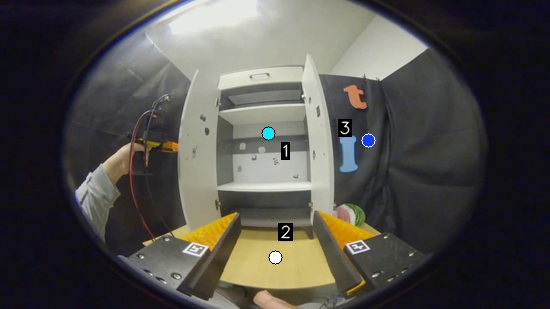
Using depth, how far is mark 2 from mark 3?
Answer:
109.4 cm
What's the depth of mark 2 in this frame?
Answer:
44.5 cm
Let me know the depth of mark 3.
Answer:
91.0 cm
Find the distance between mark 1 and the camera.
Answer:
92.1 cm
